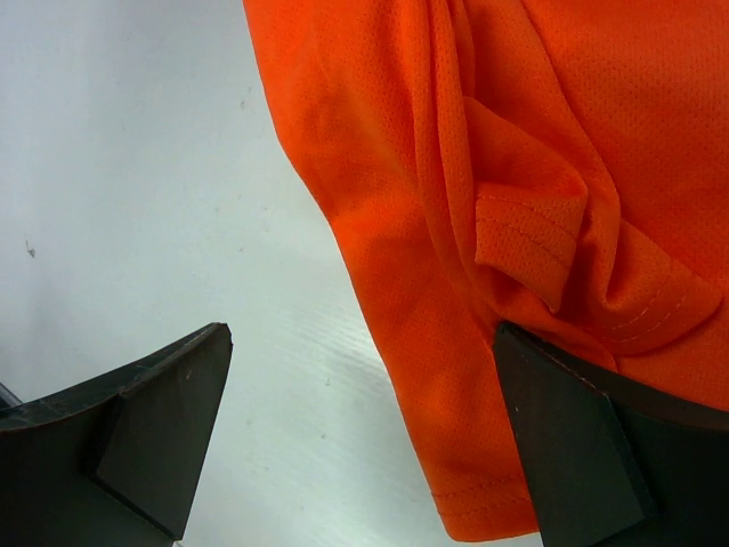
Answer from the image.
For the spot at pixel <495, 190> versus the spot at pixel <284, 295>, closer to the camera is the spot at pixel <495, 190>.
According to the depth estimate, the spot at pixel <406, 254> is 143 mm from the camera.
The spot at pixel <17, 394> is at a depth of 387 mm.
